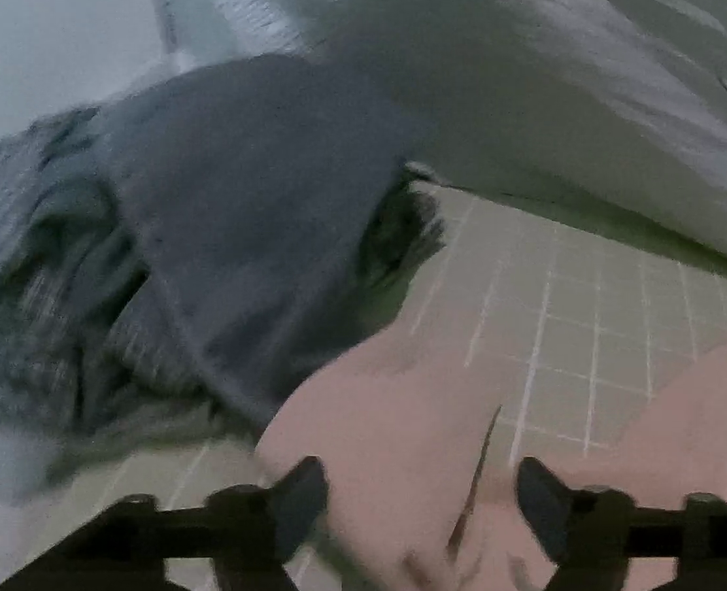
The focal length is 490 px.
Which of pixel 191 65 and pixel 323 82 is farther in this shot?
pixel 191 65

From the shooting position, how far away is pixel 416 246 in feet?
1.138

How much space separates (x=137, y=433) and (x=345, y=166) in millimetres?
183

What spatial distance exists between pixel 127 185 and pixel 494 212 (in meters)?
0.293

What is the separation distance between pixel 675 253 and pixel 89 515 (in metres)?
0.475

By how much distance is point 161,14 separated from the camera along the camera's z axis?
18.72 inches

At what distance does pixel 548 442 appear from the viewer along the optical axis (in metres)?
0.235

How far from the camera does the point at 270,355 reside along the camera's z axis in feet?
0.762

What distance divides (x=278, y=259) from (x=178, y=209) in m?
0.066

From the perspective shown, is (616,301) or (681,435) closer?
(681,435)

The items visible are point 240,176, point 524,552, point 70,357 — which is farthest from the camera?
point 240,176

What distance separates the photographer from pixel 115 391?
232 millimetres

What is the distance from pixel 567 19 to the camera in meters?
0.289

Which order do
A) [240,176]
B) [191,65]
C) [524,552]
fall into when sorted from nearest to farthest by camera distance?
[524,552] < [240,176] < [191,65]

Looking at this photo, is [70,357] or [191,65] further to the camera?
[191,65]

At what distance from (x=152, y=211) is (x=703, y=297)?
39.7 cm

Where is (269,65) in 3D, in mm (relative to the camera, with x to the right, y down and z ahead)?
(-66, -157, 303)

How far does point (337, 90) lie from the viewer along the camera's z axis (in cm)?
30.3

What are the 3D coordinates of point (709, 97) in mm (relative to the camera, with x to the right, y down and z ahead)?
(246, -157, 274)

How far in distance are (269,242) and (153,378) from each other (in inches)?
3.58

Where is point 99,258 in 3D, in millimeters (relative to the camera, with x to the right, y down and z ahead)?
(-145, -23, 239)

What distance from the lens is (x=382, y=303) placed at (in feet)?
1.054

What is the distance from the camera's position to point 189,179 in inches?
10.21
